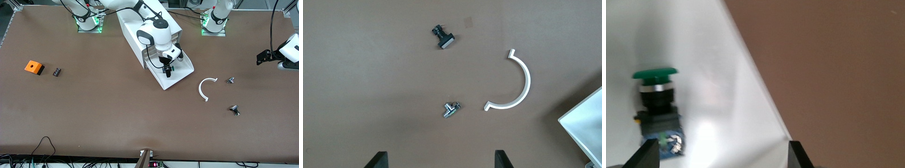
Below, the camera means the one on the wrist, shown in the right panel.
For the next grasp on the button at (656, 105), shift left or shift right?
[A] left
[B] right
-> A
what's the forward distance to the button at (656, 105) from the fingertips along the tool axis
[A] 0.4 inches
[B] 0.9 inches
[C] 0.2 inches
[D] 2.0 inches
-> D
